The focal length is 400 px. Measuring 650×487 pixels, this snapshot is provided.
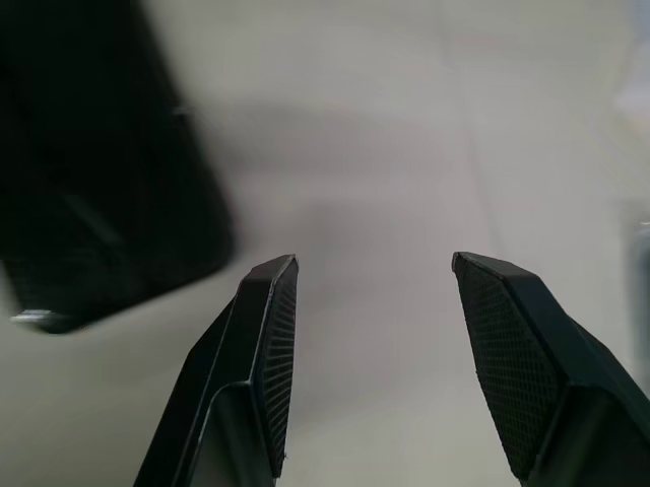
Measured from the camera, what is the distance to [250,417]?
6.2 centimetres

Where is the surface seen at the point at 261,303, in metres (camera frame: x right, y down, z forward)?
(-0.011, 0.011, 0.072)

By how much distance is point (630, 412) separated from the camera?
2.10 inches

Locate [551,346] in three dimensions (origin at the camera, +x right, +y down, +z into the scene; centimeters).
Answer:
(3.5, 1.6, 6.1)

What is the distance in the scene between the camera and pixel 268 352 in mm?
68

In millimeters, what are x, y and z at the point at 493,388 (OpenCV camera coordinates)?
(34, 28, 78)

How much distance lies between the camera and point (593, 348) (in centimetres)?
6.1

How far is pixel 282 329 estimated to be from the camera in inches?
3.10

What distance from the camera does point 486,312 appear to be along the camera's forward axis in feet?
0.264

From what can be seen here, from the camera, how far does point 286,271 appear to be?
90mm

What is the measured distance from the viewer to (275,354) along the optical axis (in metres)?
0.072

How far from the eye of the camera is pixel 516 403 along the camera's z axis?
6.9 cm
